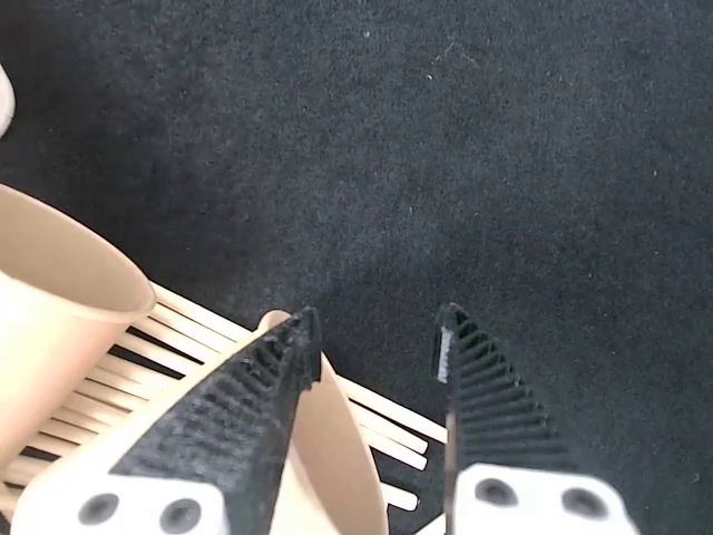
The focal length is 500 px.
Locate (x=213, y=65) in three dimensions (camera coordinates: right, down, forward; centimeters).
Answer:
(-5.1, -7.3, 19.0)

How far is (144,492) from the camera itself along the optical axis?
7.6cm

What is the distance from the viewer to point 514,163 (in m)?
0.19

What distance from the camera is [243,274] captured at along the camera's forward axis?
192 mm

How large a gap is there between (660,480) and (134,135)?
0.775ft

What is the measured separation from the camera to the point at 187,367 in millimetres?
187

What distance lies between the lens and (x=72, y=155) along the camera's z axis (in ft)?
0.64

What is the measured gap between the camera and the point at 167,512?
7.4cm

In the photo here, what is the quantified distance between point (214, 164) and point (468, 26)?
10.7 centimetres

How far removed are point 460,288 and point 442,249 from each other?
0.02 metres

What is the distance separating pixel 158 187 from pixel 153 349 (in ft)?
0.20

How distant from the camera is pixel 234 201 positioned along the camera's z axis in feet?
0.63

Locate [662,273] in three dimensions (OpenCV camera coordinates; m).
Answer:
(0.114, 0.005, 0.186)

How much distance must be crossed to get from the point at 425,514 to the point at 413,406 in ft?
0.13

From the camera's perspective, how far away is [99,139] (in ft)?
0.63

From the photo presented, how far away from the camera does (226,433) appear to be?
0.295 feet

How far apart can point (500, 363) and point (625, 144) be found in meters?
0.12

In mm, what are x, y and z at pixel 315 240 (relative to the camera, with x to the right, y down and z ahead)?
(-13, -8, 191)
